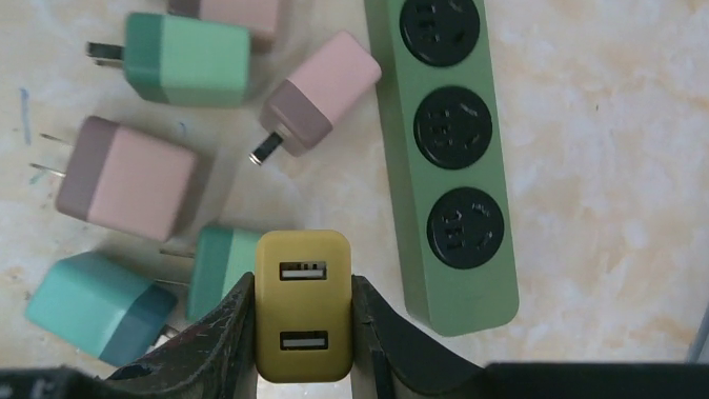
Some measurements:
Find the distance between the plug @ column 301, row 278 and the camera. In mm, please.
115 mm
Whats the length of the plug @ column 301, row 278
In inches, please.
1.5 in
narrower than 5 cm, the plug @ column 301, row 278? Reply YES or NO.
YES
